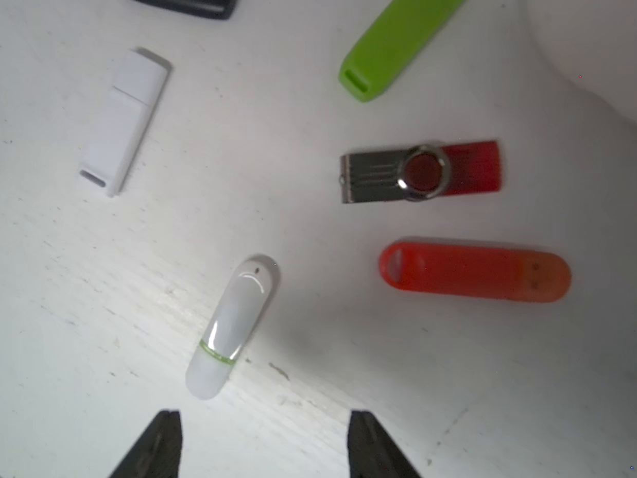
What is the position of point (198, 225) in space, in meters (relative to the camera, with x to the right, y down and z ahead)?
(-0.050, -0.005, 0.137)

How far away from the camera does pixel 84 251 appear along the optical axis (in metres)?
0.135

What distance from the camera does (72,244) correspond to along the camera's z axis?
0.443 ft

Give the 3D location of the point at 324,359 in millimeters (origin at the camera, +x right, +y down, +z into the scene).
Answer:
(1, 45, 143)

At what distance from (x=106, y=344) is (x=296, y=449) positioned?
0.298ft

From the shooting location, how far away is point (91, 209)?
13.4 centimetres

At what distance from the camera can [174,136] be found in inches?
5.29

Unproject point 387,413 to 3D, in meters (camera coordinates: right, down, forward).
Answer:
(0.026, 0.064, 0.146)

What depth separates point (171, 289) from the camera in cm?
13.8

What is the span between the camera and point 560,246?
14.5 cm

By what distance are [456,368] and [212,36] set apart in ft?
0.508

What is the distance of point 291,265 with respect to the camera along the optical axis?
0.140m

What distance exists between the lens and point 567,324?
5.79 inches

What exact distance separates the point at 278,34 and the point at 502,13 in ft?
0.264

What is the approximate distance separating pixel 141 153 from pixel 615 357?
19.4 centimetres

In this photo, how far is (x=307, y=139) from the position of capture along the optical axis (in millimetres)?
137
